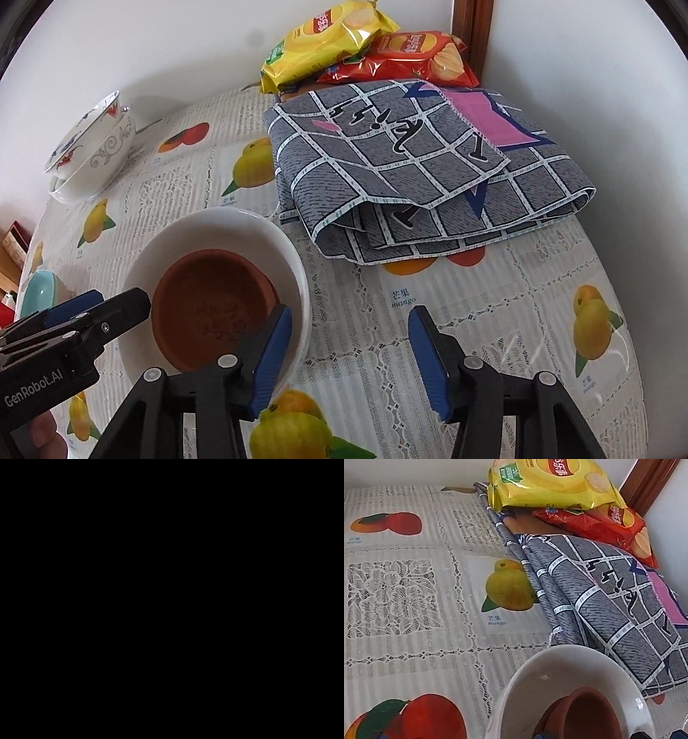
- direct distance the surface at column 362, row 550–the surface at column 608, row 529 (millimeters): 326
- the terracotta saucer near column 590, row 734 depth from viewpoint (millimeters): 140
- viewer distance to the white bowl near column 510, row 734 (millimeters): 121
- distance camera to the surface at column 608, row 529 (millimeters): 365
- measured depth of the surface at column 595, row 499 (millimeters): 322
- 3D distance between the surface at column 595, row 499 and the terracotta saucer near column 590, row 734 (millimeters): 291
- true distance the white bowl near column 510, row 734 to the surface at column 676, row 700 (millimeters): 265
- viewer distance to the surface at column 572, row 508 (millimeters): 341
